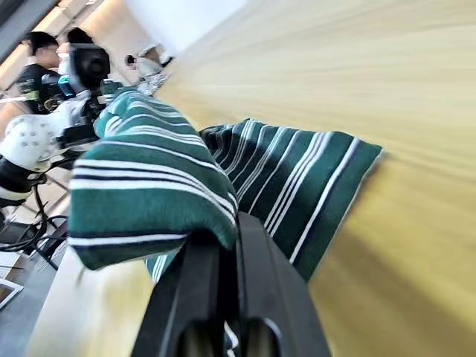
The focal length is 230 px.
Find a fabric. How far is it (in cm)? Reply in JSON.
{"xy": [149, 186], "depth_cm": 7.7}
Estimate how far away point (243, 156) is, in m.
0.204
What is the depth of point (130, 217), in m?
0.073
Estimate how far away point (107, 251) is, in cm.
7.1
